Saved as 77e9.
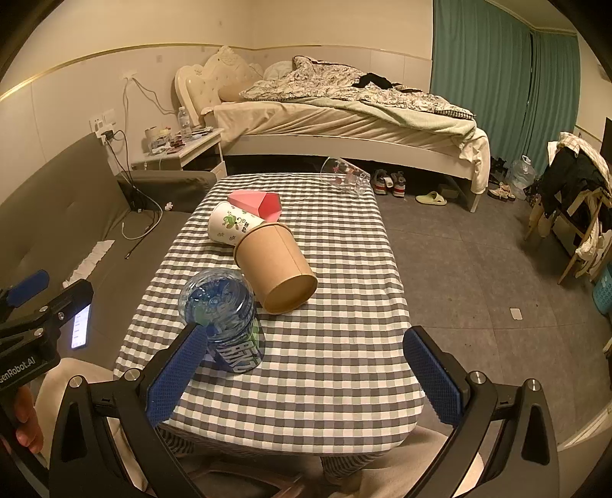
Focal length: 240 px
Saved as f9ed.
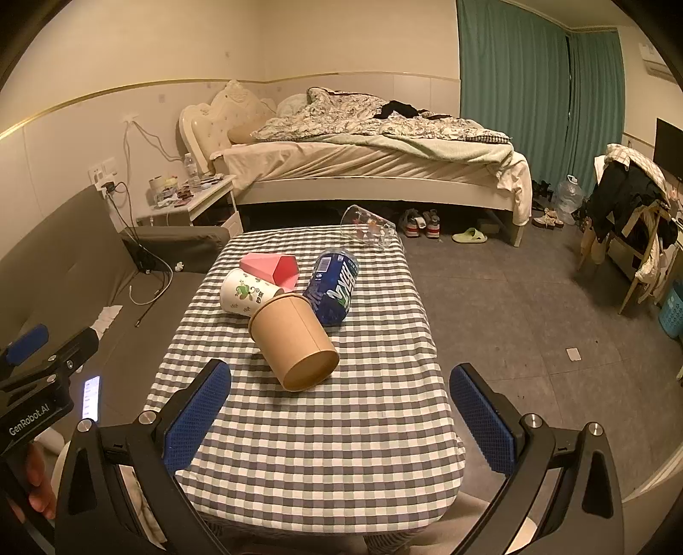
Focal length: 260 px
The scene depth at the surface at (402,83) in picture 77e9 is 201.9 cm.
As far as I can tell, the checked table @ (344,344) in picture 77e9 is 26.5 cm from the camera.
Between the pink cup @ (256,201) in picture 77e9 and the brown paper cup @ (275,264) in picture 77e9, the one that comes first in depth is the brown paper cup.
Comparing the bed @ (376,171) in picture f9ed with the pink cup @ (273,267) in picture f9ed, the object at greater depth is the bed.
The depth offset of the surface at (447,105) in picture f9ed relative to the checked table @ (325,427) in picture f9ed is 189.2 cm.
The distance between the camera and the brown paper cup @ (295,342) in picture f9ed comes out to 26.7 cm.
